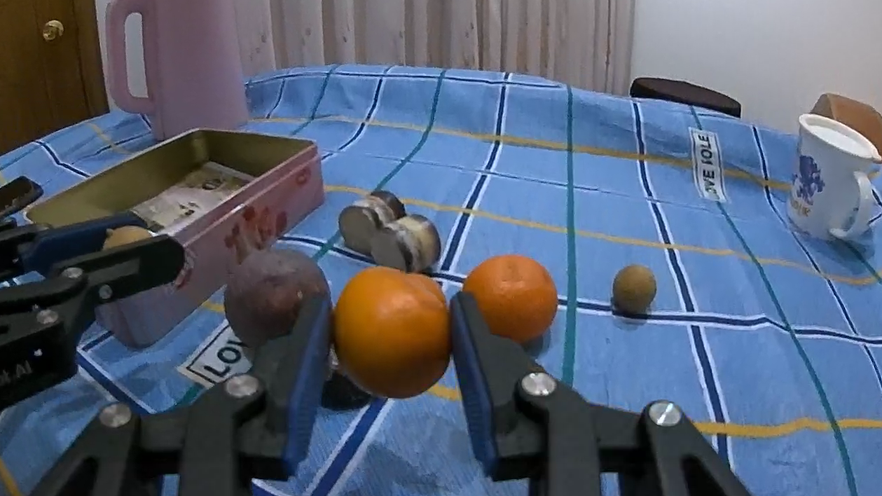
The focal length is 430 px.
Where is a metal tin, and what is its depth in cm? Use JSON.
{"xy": [408, 243], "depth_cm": 23.5}
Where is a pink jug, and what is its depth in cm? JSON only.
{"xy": [190, 47], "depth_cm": 47.2}
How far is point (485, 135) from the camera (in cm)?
45.2
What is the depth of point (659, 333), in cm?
18.7
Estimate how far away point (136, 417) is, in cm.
6.5
